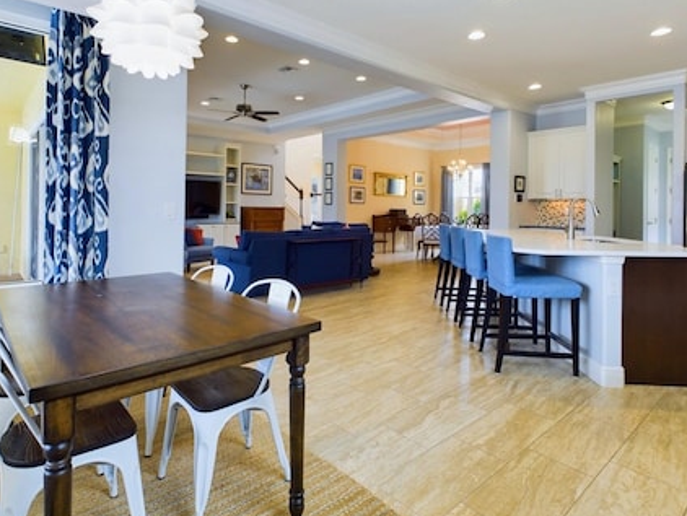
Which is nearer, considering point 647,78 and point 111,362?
point 111,362

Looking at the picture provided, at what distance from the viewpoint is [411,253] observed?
11.4m

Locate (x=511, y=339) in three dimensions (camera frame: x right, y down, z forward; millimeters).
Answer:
(1507, 709, 4113)

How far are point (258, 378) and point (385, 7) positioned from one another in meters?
3.08

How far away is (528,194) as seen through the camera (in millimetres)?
6930

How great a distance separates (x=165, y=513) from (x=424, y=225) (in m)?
9.66

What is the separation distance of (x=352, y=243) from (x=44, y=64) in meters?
4.36

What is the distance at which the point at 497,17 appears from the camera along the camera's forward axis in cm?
366

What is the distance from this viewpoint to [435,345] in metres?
3.96

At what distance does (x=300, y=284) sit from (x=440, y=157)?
307 inches

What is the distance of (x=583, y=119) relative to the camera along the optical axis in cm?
658

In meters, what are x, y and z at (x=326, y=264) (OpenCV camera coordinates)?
(-0.25, 0.06, 6.06)

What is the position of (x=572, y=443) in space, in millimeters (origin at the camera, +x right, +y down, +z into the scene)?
(1182, 948, 2444)

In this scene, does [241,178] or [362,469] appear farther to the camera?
[241,178]

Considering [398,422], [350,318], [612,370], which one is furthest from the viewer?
[350,318]

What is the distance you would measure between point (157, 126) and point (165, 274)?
111cm

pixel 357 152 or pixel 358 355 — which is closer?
pixel 358 355

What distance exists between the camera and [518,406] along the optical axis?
2.87 meters

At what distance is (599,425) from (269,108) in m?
6.85

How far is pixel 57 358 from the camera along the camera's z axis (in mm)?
1280

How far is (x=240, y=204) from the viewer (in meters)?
9.71

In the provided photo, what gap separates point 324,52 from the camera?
4009 mm

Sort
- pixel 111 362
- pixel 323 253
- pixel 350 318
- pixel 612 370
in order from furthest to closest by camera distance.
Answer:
pixel 323 253 → pixel 350 318 → pixel 612 370 → pixel 111 362
